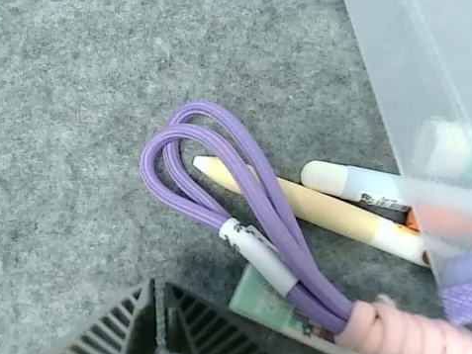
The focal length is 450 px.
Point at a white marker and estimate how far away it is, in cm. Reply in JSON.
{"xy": [352, 183], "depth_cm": 16.1}
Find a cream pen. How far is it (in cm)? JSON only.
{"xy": [328, 213], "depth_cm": 15.7}
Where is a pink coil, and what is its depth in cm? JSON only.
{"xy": [394, 336], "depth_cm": 11.9}
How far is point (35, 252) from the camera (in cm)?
16.3
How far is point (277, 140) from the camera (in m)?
0.174
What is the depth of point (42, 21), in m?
0.193
